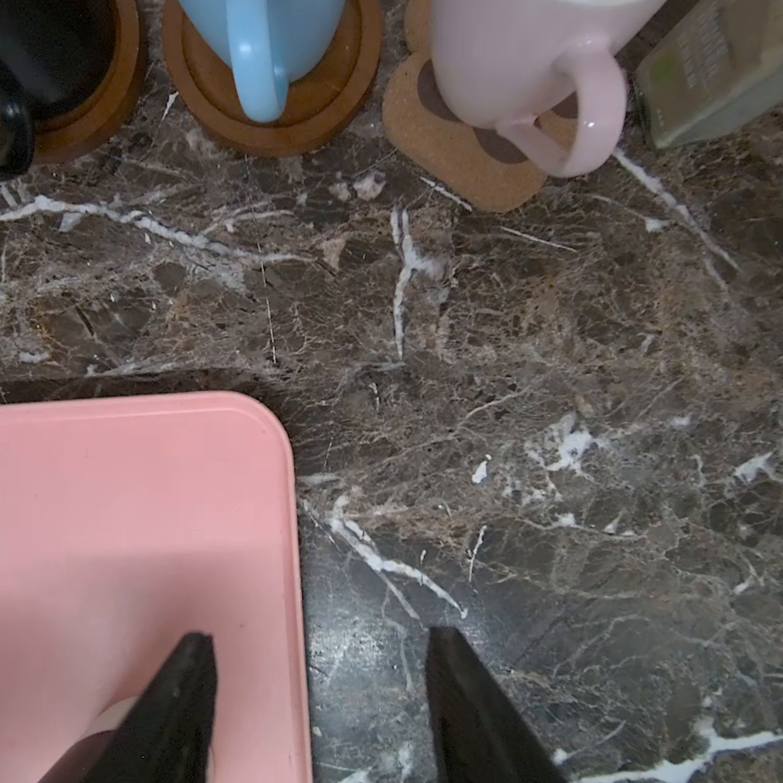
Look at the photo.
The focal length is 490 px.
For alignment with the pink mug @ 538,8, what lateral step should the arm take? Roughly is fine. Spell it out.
Right by seven centimetres.
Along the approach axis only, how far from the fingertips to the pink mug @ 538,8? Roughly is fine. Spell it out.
Twelve centimetres.
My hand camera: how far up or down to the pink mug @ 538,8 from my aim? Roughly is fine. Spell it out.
Up by eleven centimetres.
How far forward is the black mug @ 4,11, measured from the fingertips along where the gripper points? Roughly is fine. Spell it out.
Sixteen centimetres.
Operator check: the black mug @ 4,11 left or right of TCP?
Left.
